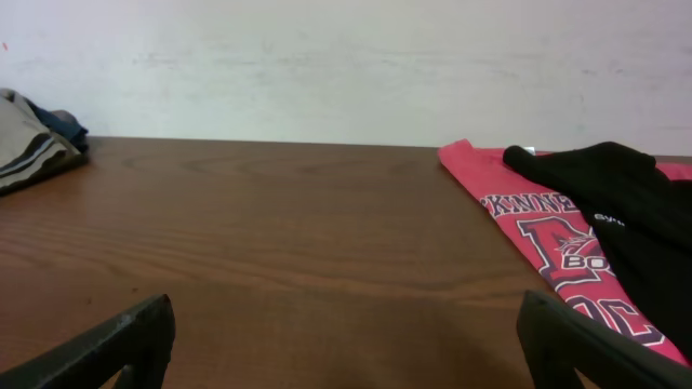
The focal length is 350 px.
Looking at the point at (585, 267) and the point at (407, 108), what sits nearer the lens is the point at (585, 267).
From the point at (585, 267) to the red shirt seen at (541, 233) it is 5.5 centimeters.
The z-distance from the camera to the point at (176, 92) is 60.8 centimeters.
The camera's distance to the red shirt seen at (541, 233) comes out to 38.2 centimeters.
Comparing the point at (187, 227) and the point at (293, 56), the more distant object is the point at (293, 56).
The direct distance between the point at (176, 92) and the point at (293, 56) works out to 22.3 centimeters.
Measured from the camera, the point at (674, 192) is 41.9 centimeters away.
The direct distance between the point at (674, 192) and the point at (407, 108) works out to 35.8 centimeters.
